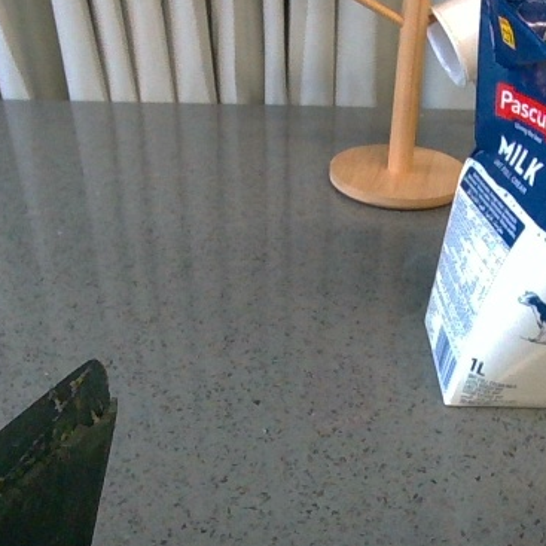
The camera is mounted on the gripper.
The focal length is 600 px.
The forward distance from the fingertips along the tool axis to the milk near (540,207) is 5.5 inches.
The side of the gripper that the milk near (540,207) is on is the right.
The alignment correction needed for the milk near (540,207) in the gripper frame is 3.6 inches to the right and 1.5 inches down.
